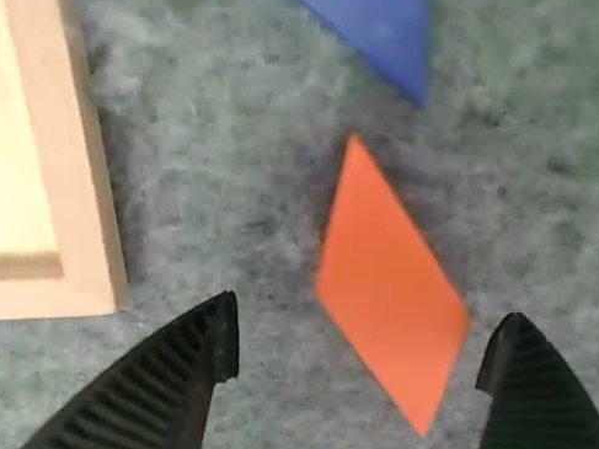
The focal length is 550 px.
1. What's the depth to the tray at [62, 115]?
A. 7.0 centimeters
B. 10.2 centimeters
B
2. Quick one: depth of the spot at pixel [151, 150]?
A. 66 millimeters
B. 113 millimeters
B
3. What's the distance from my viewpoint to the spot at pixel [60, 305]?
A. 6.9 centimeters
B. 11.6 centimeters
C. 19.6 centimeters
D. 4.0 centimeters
B
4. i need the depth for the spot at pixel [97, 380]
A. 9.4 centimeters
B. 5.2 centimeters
A
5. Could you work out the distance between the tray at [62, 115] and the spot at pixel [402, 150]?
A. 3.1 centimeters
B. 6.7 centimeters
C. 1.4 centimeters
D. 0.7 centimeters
B
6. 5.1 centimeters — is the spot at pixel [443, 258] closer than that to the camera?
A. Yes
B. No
B
